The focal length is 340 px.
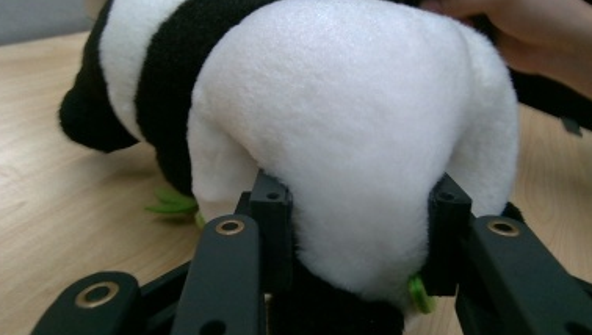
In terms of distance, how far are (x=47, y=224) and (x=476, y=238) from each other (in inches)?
8.03

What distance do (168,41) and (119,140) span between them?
0.098 m

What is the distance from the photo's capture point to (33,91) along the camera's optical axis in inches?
10.59

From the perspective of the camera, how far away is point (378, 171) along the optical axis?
7.7 cm

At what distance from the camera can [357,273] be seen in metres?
0.082

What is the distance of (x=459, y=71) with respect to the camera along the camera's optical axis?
8.4 cm

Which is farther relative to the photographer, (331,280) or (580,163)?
(580,163)

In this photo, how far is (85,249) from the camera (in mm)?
176

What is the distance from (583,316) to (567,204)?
1.072 ft

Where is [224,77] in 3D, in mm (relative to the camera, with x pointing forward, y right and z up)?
(88, -18, 23)

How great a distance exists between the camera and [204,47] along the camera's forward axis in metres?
0.124

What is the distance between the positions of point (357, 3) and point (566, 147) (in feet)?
1.431

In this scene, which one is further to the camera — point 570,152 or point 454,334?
point 570,152

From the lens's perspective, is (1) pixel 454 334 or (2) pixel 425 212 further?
(1) pixel 454 334

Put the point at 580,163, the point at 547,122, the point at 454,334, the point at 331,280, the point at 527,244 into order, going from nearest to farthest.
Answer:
1. the point at 527,244
2. the point at 331,280
3. the point at 454,334
4. the point at 580,163
5. the point at 547,122

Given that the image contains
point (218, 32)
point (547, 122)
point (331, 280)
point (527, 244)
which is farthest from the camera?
point (547, 122)

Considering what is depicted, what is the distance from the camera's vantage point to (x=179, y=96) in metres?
0.132

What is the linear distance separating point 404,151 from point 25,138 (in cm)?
25.2

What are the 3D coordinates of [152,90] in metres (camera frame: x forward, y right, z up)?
(0.134, -0.055, 0.030)

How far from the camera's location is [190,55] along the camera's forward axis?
0.412ft

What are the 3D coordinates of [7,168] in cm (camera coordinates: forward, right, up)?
(20.6, -17.0, -0.1)

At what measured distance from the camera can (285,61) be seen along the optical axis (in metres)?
0.081

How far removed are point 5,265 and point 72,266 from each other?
0.090ft
